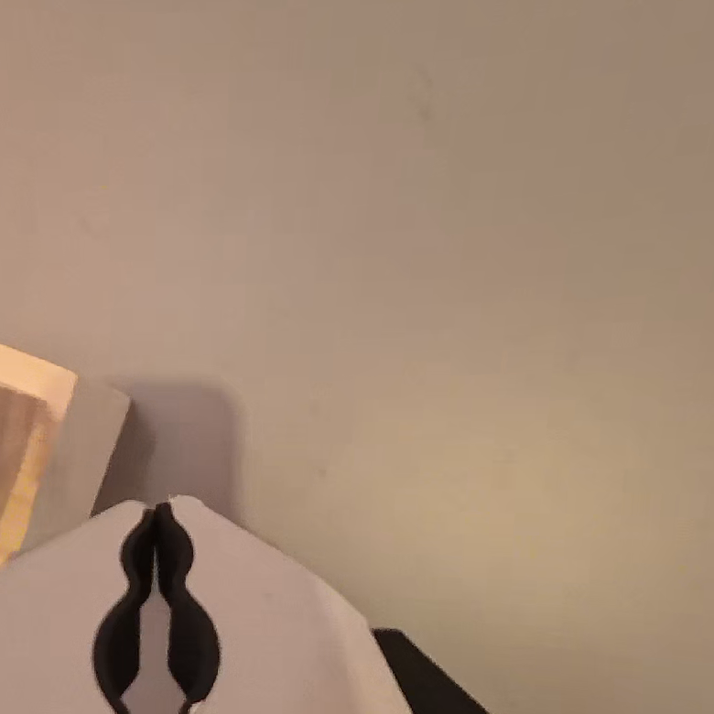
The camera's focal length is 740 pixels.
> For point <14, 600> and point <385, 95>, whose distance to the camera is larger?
Point <385, 95>
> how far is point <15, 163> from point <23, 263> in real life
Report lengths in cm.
2.8 cm
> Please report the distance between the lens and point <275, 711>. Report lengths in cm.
7.6 cm
